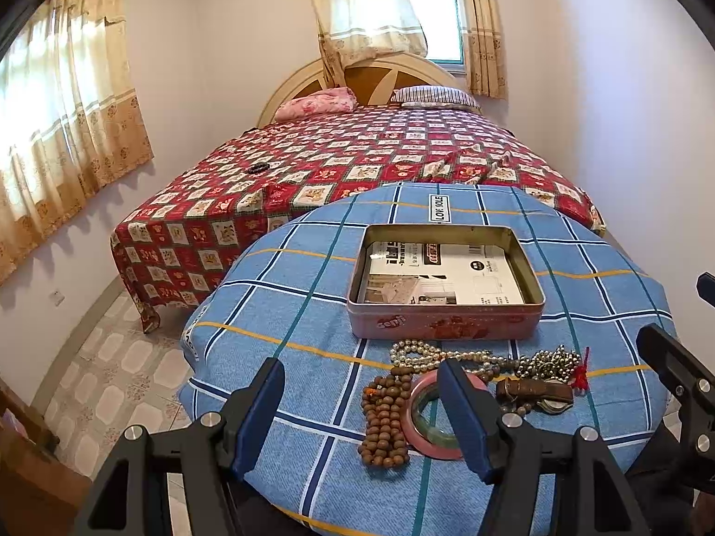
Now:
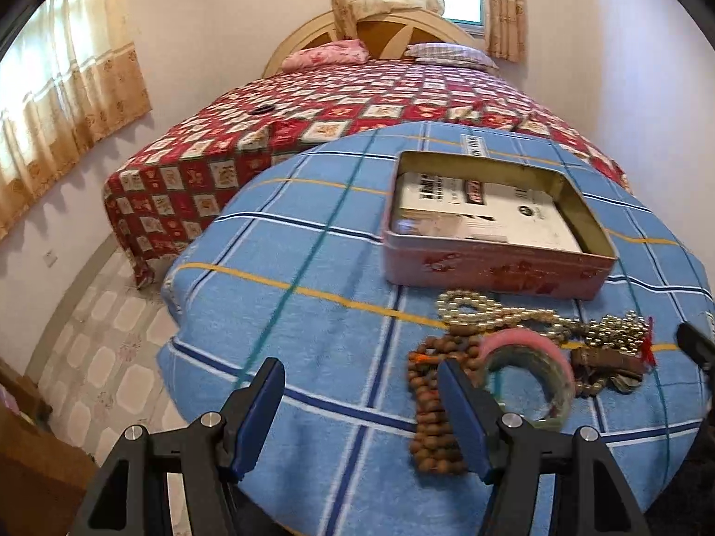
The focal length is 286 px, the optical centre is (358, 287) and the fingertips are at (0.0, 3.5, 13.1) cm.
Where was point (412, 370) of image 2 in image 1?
[365, 400]
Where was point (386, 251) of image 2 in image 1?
[350, 314]
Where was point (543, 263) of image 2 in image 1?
[473, 316]
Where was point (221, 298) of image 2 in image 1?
[231, 350]
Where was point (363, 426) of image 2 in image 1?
[331, 437]
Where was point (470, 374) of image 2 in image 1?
[403, 402]
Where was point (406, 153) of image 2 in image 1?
[373, 226]
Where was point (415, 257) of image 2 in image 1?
[371, 319]
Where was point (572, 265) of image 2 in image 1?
[499, 315]
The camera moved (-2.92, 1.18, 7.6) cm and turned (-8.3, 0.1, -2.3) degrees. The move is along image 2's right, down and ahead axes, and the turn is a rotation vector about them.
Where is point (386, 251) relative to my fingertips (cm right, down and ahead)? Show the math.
Match in image 1: (350, 314)
Lens distortion: small
With the camera's turn undone = (350, 314) rotated by (8.3, -0.1, 2.3) degrees = (349, 272)
Shift in x = 349 - 386 = -37 px
Pixels from centre = 349 - 358 = -9 px
Depth = (focal length * move right - pixels from centre * move ahead) / shift = (286 * (-2.92) - (-9) * 7.6) / (-37) = (-835.12 - (-68.4)) / (-37) = -766.72 / (-37) = 20.7 cm
Right of the camera = (x - centre x) * depth / focal length = (386 - 358) * 20.7 / 286 = 2.0 cm
Down from the camera = (y - centre y) * depth / focal length = (251 - 287) * 20.7 / 286 = -2.6 cm
From the fingertips = (right, down, depth) - fingertips = (2.0, -2.6, 20.7) - (0.0, 3.5, 13.1) = (2.0, -6.1, 7.6) cm
If I closed now, would that point be between the fingertips? no
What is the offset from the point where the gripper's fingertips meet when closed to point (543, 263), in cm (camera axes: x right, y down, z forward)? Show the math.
Match in image 1: (473, 316)
Lens distortion: too large to triangulate
Estimated depth ~ 17.6 cm
Right of the camera ~ 13.4 cm
Down from the camera ~ -1.8 cm
From the fingertips = (right, down, depth) - fingertips = (13.4, -1.8, 17.6) - (0.0, 3.5, 13.1) = (13.4, -5.3, 4.5) cm
If I closed now, would that point be between the fingertips? no
